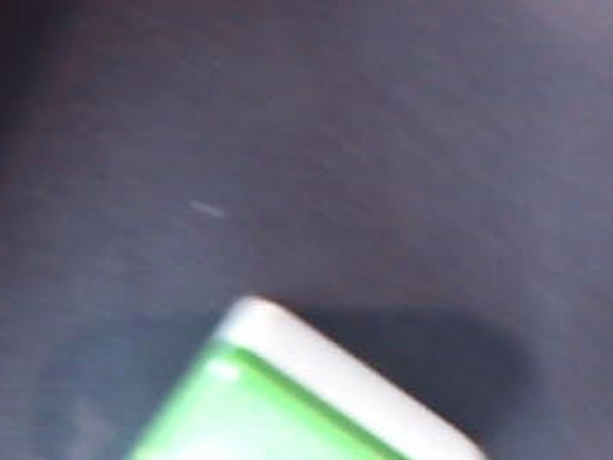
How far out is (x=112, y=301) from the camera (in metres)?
0.130

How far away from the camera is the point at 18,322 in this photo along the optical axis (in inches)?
5.27

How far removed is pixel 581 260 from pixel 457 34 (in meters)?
0.036

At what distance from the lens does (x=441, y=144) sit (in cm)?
11.3

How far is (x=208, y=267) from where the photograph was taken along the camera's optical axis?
125 mm

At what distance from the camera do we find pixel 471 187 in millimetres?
114

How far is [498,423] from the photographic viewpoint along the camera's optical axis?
0.411 feet

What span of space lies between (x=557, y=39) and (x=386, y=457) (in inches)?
2.31

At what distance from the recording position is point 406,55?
11.0 cm

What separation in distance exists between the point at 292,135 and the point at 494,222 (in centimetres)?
3.1

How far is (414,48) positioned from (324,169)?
21 millimetres

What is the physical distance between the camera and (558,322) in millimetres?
118

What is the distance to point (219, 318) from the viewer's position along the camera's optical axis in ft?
0.417

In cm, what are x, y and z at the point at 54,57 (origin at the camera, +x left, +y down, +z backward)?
(3.6, -2.5, -11.8)

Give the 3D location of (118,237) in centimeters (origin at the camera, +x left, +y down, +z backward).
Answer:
(2.9, 0.1, -12.6)

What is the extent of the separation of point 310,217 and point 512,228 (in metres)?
0.029

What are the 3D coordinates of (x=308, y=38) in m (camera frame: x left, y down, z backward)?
(0.000, -0.026, -0.112)

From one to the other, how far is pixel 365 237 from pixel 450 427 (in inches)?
1.32
